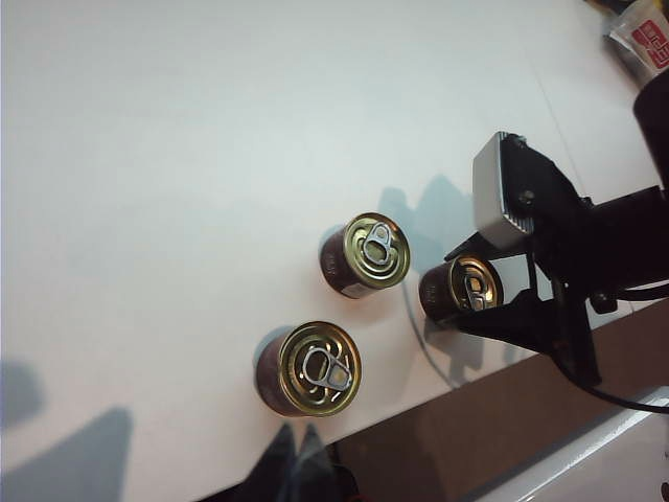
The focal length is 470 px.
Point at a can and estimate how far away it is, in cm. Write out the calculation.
Pixel: (307, 370)
Endpoints: (256, 369), (361, 369)
Size in pixels = 361 - 256 = 105 px
Real size ≈ 6.2 cm
Distance = focal length * real size / size in pixels = 470 * 6.2 / 105 = 27.8 cm
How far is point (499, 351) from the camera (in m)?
0.397
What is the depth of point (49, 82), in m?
0.281
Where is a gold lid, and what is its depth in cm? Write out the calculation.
Pixel: (377, 255)
Endpoints: (354, 218), (399, 281)
Size in pixels = sqrt((399 - 354)^2 + (281 - 218)^2) = 77 px
Real size ≈ 5.2 cm
Distance = focal length * real size / size in pixels = 470 * 5.2 / 77 = 31.7 cm
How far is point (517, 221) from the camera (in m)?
0.268
